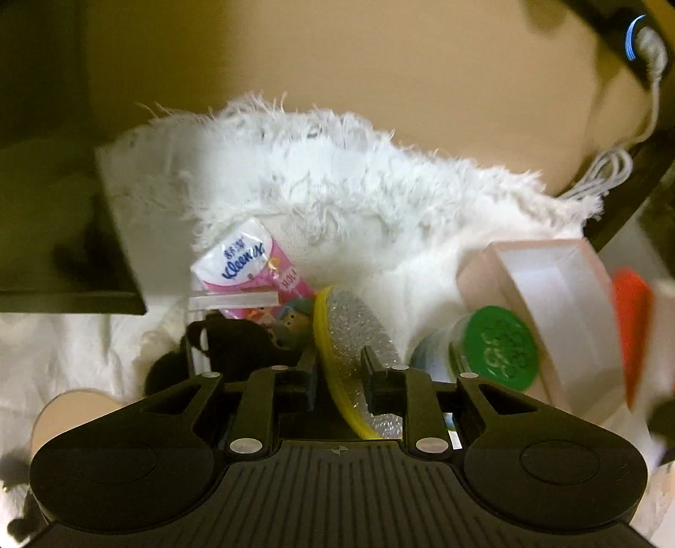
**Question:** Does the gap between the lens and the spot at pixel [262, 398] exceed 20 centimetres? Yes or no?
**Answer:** No

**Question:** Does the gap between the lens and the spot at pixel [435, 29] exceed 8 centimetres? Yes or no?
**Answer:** Yes

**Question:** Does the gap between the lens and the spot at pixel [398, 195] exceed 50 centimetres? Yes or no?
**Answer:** No

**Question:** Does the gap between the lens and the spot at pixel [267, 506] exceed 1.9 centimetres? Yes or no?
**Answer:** Yes

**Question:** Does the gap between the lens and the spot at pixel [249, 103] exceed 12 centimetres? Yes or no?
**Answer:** Yes

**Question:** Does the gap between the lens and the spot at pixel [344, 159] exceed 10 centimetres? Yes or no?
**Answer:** Yes

